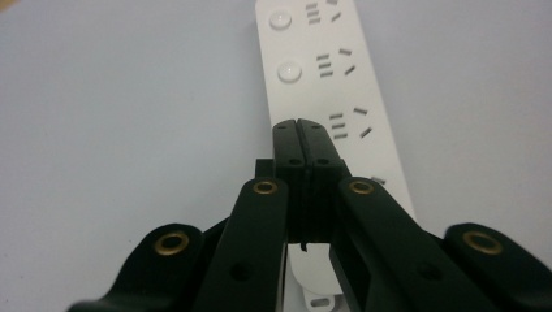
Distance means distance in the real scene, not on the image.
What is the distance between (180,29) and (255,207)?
0.234 m

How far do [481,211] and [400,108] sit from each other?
3.18 inches

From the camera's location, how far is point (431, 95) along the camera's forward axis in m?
0.196

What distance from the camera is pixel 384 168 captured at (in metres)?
0.158

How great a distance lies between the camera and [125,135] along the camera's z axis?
0.732 ft

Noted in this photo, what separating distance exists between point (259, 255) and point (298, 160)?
0.131 feet

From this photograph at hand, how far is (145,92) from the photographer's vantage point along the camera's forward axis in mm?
233

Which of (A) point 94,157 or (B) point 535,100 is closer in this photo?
(B) point 535,100

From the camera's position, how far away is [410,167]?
0.604ft

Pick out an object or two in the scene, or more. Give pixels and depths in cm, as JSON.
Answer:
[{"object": "strip", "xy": [323, 65], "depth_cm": 18.3}]

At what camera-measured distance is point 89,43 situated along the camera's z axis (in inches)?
10.28

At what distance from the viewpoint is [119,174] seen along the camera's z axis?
21.3 centimetres

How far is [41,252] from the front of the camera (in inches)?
8.01

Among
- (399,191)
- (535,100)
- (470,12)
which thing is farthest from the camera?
(470,12)

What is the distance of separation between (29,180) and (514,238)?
1.124 feet

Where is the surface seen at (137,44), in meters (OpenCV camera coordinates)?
(-0.124, -0.100, 0.251)

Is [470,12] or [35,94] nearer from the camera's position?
[470,12]

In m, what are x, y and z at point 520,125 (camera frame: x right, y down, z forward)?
(0.157, -0.020, 0.180)
